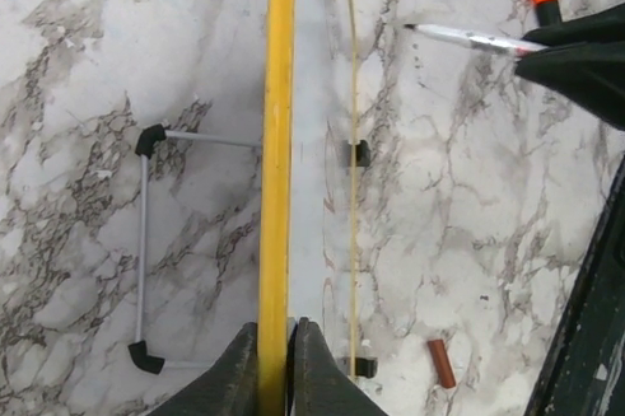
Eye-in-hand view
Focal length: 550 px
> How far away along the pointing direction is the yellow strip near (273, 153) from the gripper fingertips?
1.7 cm.
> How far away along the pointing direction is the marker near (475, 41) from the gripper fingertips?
23.4 cm.
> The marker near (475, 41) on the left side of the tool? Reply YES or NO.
NO.
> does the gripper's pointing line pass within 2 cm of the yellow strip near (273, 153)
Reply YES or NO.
NO.
